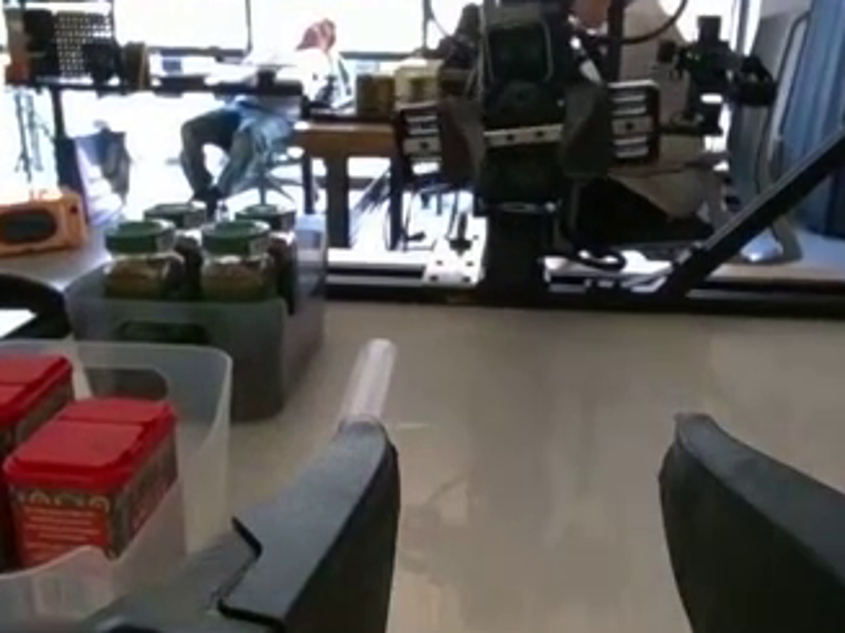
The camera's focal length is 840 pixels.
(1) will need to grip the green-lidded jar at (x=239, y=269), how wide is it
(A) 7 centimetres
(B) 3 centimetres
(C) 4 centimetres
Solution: (C)
